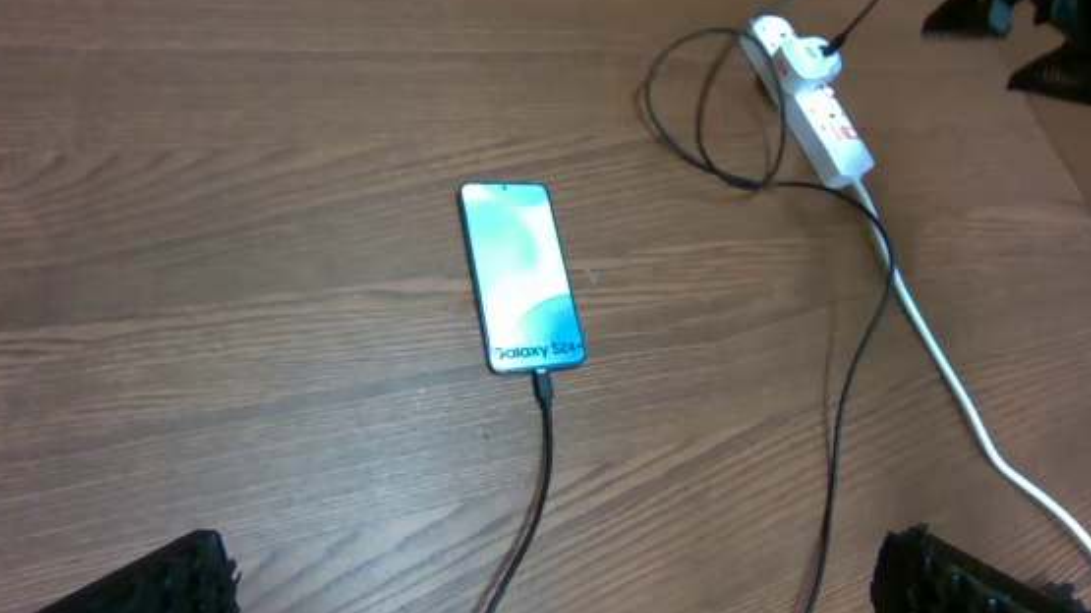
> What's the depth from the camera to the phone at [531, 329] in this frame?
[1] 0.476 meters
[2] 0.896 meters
1
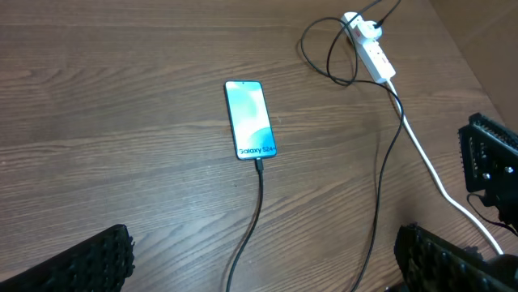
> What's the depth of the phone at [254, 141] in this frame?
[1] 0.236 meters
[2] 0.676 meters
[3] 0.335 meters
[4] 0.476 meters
4
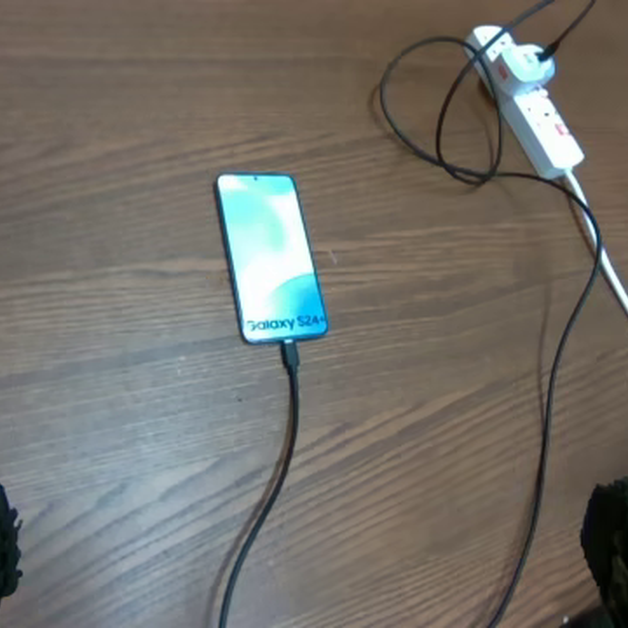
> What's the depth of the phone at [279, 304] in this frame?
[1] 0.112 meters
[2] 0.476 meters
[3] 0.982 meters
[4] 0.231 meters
2
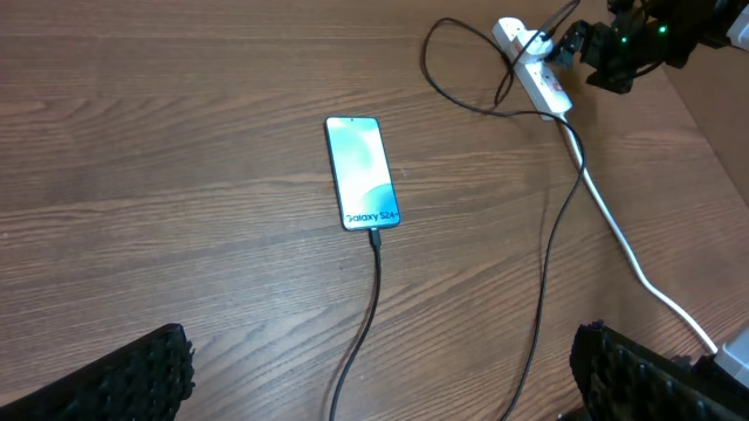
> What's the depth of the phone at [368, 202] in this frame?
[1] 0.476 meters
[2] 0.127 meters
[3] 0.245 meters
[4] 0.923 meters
1
